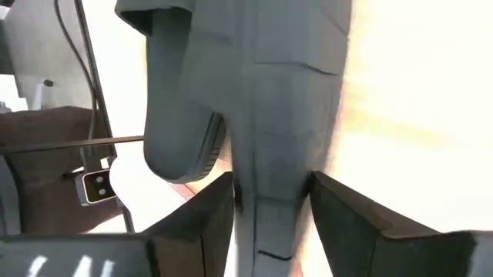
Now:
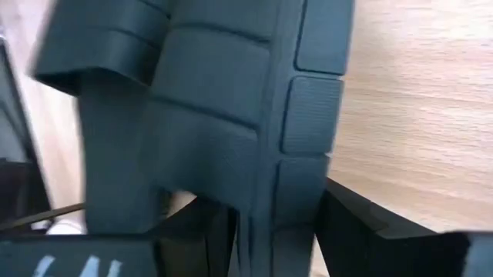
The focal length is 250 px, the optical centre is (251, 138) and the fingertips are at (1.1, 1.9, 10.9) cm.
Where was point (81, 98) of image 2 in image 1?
[149, 38]
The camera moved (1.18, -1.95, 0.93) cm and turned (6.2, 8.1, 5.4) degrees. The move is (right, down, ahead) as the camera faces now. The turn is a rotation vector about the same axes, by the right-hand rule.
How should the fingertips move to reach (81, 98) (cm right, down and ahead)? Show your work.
In image 1: (149, 38)
Lens distortion: small
Corrected for the turn = (149, 38) rotated by (-6.2, -8.1, -5.4) degrees = (101, 74)
Parallax in y = 74 - 98 = -24 px
Pixels from centre = 74 - 138 = -64 px
Depth = (focal length * move down - pixels from centre * move ahead) / parallax = (250 * (-1.95) - (-64) * 0.93) / (-24) = (-487.5 - (-59.52)) / (-24) = -427.98 / (-24) = 17.8 cm
Right of the camera: about -12.3 cm
Down from the camera: about -2.9 cm
From the fingertips = (right, down, depth) - fingertips = (-12.3, -2.9, 17.8) - (1.1, 1.9, 10.9) = (-13.4, -4.8, 6.9) cm
Would the fingertips close on that exact spot? no
